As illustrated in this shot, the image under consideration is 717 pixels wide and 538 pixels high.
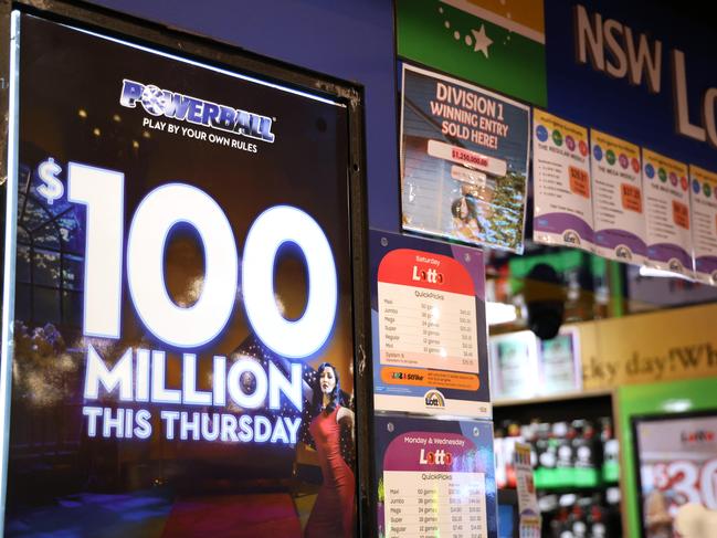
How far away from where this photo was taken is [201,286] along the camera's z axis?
81.6 inches

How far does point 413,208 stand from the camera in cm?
261

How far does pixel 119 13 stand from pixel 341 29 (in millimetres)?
671

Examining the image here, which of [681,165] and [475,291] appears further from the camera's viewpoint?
[681,165]

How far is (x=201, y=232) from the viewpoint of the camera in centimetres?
209

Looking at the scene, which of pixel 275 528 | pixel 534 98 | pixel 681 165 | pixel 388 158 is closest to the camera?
pixel 275 528

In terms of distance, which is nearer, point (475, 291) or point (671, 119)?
point (475, 291)

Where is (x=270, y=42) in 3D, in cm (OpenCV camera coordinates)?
(-20, -52, 238)

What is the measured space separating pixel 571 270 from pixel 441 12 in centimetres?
292

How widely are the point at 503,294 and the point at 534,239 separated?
3201mm

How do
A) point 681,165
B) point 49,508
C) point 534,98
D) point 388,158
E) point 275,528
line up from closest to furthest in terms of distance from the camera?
point 49,508, point 275,528, point 388,158, point 534,98, point 681,165

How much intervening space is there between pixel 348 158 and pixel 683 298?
459 cm

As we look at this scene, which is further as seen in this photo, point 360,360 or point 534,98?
point 534,98

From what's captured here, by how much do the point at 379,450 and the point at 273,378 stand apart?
36 cm

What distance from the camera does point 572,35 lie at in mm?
3334

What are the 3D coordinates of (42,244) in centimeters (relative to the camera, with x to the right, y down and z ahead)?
(-57, -4, 185)

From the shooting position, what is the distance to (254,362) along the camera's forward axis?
214 cm

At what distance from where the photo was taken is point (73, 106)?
195 cm

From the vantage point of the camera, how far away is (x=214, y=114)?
2.20 meters

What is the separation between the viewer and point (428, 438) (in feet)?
8.14

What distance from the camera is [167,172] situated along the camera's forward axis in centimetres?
207

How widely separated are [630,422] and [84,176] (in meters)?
5.30

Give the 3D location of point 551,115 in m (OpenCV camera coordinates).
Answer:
(0.59, -0.47, 3.14)
